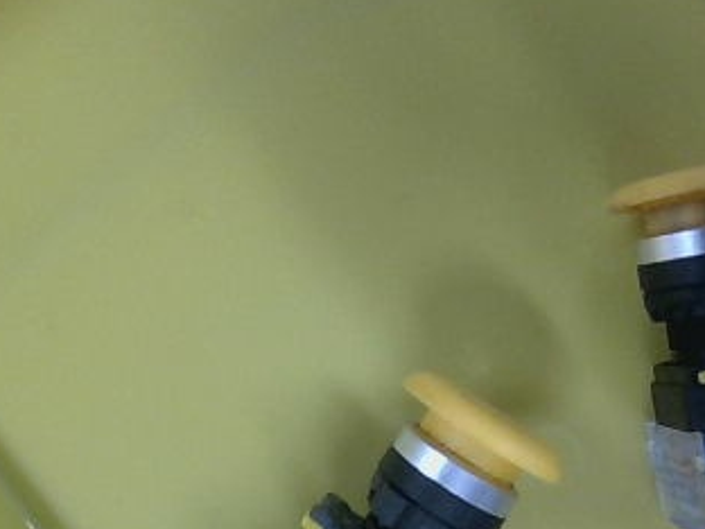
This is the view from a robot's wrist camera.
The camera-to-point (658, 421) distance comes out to 0.23 meters.
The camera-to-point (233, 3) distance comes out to 0.25 meters.
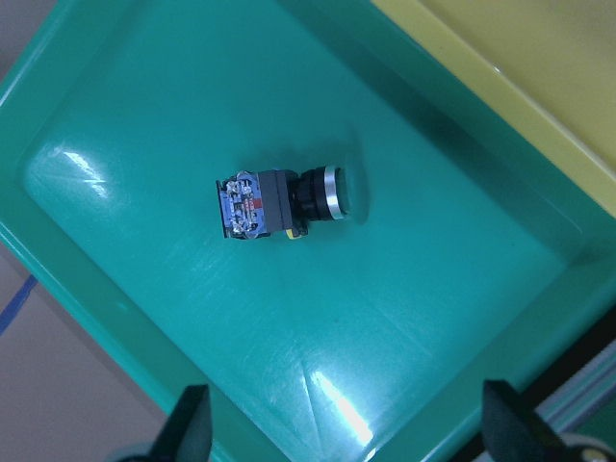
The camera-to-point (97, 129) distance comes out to 0.28 meters.
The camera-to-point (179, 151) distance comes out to 0.27 meters.
